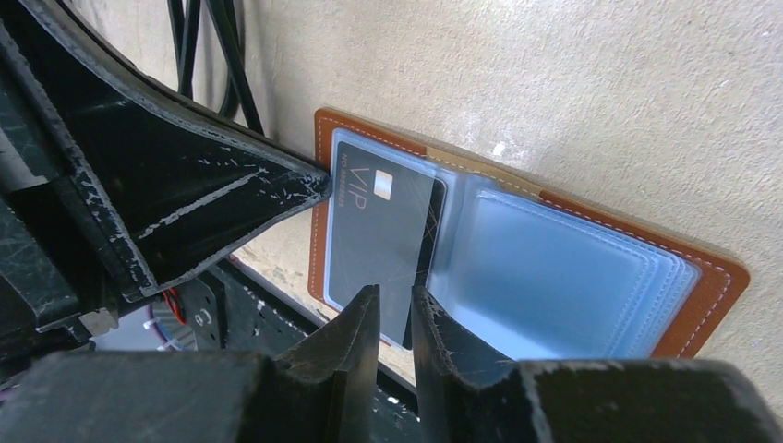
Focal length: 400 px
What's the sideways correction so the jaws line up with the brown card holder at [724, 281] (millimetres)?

92 millimetres to the right

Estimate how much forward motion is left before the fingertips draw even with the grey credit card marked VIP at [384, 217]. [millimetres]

around 36 millimetres

